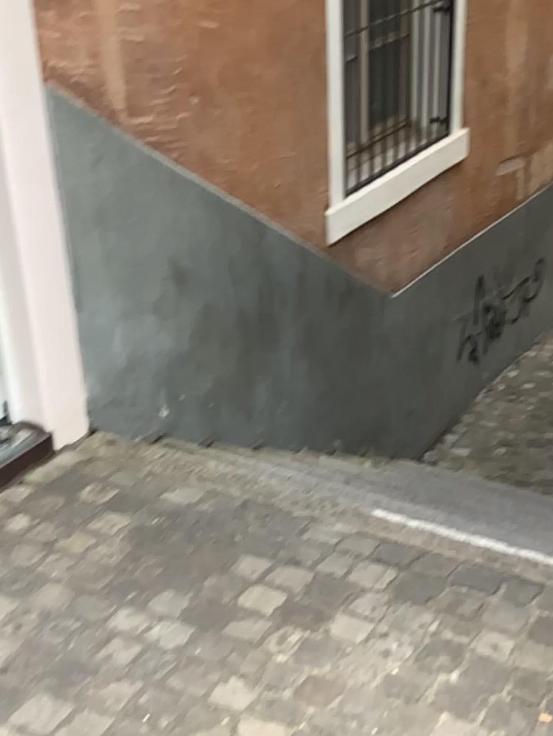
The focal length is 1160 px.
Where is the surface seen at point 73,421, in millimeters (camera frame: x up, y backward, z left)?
(-150, -3273, 565)

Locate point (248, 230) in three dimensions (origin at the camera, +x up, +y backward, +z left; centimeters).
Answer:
(48, -405, 10)

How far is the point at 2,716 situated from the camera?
89.1 inches

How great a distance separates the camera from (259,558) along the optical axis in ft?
9.15

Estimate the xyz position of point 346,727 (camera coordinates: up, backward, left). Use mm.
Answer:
(-690, -2207, -135)

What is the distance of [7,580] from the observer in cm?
270

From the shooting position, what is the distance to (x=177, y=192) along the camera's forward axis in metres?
3.61

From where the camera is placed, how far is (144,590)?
2.66 meters

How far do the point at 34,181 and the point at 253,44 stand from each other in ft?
3.92

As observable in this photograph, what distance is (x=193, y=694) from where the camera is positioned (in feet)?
7.58

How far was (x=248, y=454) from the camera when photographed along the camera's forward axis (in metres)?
3.52

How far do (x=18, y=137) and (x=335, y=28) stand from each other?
1822 mm

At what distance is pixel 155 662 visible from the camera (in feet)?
7.91

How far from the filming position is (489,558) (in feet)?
9.06
